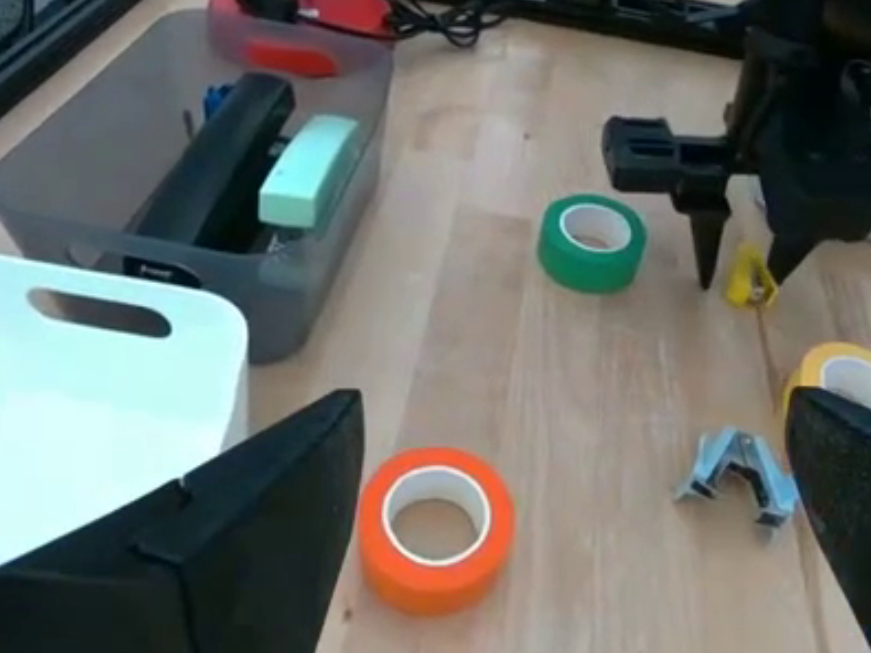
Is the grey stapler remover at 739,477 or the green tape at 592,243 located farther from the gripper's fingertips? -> the green tape
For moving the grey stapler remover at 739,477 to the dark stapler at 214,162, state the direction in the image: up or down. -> up
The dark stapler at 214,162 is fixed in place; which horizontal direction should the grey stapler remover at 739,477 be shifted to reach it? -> left
